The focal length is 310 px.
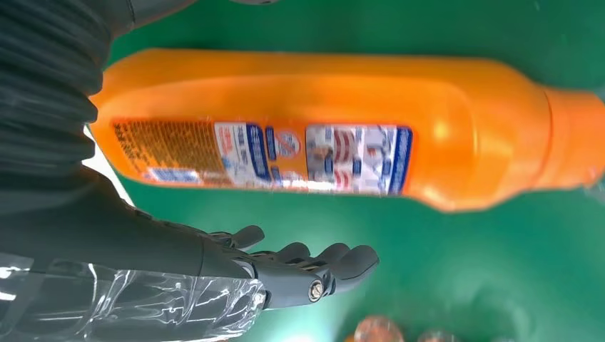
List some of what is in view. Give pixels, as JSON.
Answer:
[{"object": "printed label", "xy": [264, 154]}]

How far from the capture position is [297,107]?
0.530 feet

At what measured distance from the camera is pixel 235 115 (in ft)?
0.543

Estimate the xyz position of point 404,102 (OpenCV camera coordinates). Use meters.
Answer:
(0.053, -0.038, 0.158)

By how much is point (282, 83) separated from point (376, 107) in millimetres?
51

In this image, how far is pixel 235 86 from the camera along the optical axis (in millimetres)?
165

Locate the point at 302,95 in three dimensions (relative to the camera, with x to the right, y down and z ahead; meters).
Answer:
(0.001, -0.042, 0.161)

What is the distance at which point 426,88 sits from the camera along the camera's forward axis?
0.157 metres

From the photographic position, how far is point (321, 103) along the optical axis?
0.160m

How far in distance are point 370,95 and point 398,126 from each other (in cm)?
2.2

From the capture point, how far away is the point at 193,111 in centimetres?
16.7

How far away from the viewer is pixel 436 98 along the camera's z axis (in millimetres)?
156

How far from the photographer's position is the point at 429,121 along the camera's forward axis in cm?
15.7
